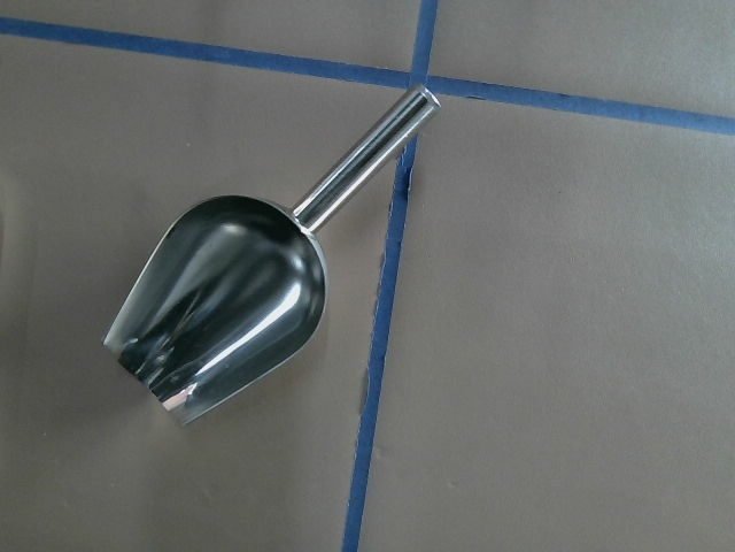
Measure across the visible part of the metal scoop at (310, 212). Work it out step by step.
Real size ≈ 23.5 cm
Endpoints: (141, 382), (430, 92)
Apparent size = √((430 - 141)² + (382 - 92)²) = 409 px
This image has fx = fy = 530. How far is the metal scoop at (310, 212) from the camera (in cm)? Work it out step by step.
Depth = focal length × real size / apparent size = 530 × 23.5 / 409 = 30.5 cm
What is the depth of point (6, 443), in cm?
33.7
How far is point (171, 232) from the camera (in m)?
0.292
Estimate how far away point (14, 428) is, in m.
0.336
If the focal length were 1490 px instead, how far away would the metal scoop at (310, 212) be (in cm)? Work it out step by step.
Depth = focal length × real size / apparent size = 1490 × 23.5 / 409 = 85.6 cm
